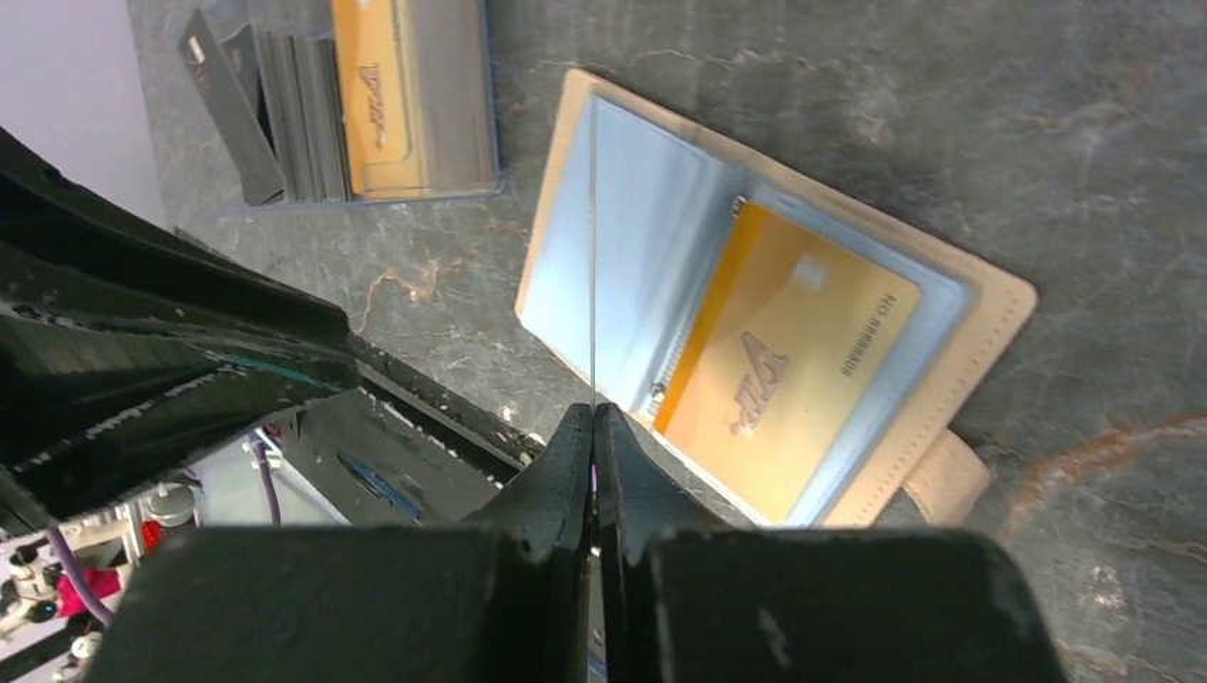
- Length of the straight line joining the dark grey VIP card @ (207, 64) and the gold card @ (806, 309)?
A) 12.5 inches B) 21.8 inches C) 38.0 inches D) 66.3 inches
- A)
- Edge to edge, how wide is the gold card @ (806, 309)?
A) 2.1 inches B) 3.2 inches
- A)
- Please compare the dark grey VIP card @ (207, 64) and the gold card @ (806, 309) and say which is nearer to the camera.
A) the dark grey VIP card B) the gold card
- B)
